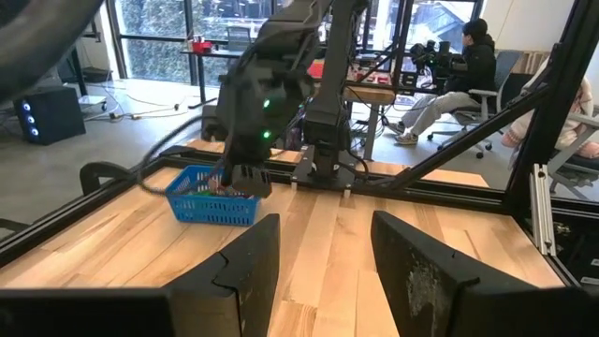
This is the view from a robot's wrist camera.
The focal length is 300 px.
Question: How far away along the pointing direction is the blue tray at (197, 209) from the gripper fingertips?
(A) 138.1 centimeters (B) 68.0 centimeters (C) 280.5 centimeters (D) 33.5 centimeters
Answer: (D)

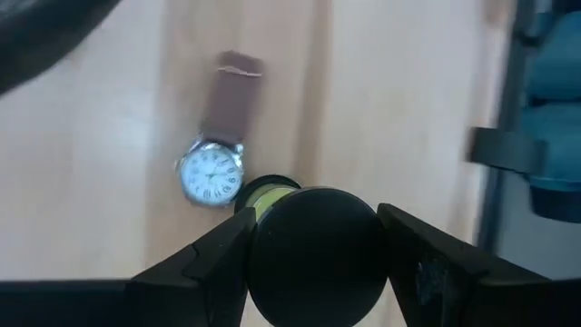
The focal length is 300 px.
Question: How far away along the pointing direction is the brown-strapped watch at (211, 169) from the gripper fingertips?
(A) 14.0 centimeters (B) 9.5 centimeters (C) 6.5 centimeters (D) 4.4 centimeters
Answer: (C)

